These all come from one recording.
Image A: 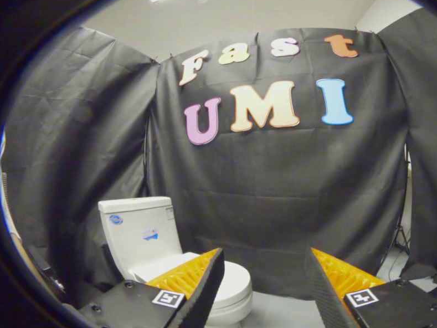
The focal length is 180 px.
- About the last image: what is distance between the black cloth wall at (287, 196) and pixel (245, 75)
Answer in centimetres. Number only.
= 80.2
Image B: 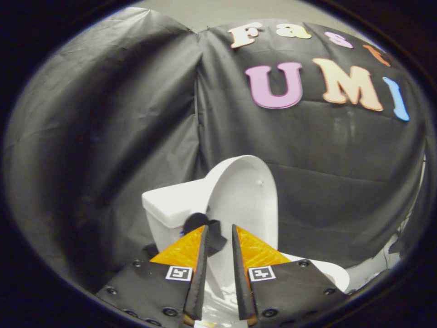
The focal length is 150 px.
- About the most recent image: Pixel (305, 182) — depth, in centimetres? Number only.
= 60.6
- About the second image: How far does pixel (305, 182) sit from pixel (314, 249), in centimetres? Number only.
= 47.1
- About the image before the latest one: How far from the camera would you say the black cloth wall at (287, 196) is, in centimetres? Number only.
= 77.1
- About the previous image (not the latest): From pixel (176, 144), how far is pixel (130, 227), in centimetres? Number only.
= 72.7
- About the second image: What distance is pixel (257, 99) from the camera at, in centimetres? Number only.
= 70.7
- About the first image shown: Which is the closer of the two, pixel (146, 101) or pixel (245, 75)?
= pixel (245, 75)
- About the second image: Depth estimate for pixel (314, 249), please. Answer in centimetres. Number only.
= 56.5
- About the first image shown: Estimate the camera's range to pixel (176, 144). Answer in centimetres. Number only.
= 118.8
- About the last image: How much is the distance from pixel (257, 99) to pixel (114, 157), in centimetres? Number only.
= 73.8
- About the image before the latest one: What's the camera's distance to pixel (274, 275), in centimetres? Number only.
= 77.2
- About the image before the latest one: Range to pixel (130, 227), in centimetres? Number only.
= 57.8
